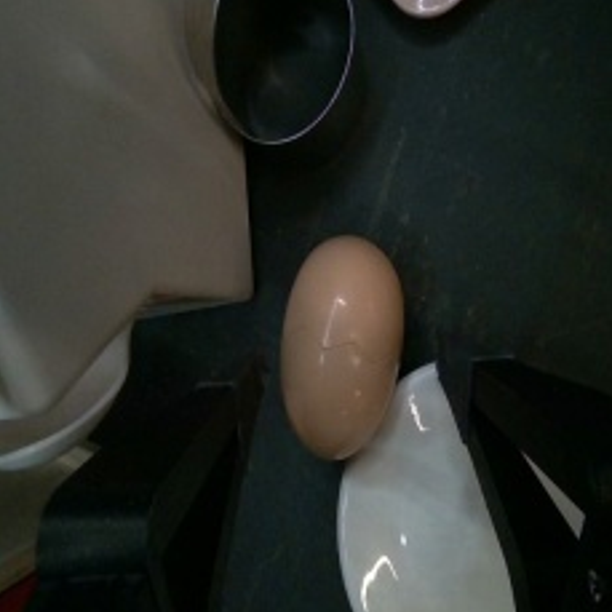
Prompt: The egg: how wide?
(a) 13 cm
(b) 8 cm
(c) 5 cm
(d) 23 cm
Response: c

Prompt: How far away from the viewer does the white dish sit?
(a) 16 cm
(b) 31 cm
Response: a

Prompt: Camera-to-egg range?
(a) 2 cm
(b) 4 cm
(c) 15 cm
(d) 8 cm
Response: c

